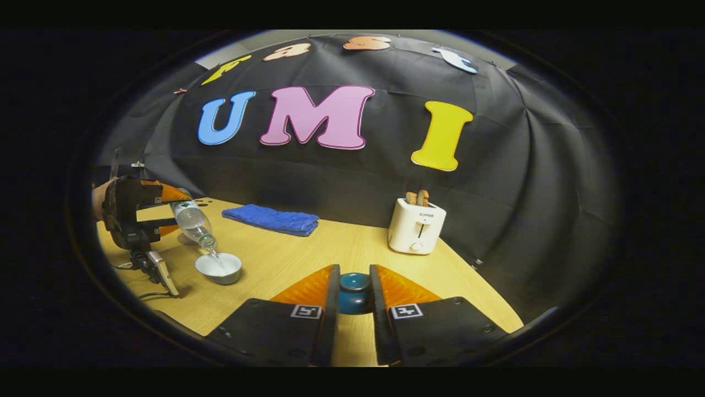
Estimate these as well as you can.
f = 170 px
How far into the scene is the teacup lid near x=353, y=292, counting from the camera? Approx. 11.3cm.
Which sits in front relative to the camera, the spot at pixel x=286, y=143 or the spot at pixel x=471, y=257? The spot at pixel x=286, y=143.
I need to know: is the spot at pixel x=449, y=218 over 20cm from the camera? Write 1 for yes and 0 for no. 1
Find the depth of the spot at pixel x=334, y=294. Approx. 9.3cm.
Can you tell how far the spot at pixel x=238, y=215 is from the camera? Approx. 44.5cm.
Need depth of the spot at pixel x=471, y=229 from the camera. Approx. 53.3cm.
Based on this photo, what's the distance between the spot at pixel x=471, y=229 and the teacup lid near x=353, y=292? Approx. 63.2cm.
